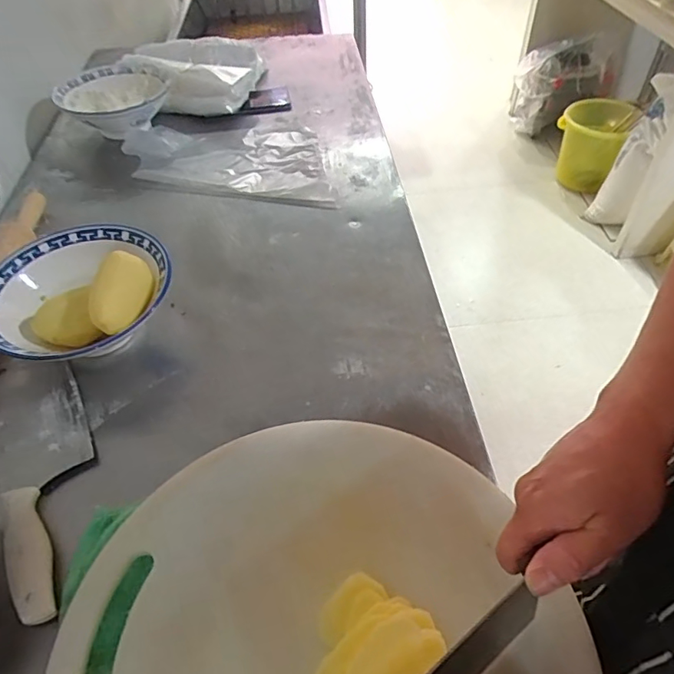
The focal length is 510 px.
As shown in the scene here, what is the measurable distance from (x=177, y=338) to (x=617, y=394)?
0.446 m

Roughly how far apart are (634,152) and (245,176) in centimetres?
175.8

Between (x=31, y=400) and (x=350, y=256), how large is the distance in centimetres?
40.3

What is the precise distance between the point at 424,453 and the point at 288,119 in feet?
2.318

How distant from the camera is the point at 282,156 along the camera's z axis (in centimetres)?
82.9

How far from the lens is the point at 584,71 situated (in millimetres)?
2394

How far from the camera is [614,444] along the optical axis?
0.309 m

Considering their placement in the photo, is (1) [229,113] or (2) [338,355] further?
(1) [229,113]

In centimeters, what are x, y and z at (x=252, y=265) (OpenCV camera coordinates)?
(-10.9, -9.2, 65.9)

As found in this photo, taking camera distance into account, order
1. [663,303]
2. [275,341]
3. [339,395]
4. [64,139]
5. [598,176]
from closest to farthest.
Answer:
1. [663,303]
2. [339,395]
3. [275,341]
4. [64,139]
5. [598,176]

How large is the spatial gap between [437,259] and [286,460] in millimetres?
1626

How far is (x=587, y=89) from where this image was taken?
2.431 m

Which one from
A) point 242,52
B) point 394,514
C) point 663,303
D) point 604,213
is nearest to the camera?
point 663,303

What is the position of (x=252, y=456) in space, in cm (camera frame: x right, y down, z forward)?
(-7.6, 10.8, 45.9)

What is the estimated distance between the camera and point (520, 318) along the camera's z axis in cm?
175.8

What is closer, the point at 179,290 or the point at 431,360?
the point at 431,360

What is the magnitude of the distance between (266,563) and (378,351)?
246 mm

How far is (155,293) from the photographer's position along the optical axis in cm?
53.3

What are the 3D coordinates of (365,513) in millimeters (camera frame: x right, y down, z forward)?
(24, 151, 433)

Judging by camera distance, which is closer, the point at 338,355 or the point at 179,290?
the point at 338,355

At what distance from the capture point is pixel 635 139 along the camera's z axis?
1.904 meters

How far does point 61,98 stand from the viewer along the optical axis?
822 mm

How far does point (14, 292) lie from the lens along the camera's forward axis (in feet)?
1.794
